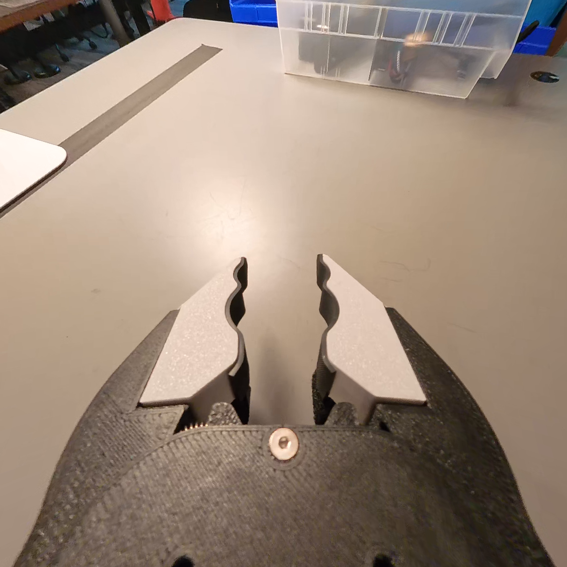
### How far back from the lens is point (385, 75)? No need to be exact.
0.33 m.

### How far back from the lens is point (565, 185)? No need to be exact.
Somewhere near 0.24 m.

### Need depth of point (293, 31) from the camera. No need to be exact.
Looks like 0.32 m.

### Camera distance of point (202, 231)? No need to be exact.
Approximately 0.22 m.

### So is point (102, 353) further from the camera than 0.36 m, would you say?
No.

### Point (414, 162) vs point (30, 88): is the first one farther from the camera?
No.

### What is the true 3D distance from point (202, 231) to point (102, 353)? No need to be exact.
Roughly 0.12 m.

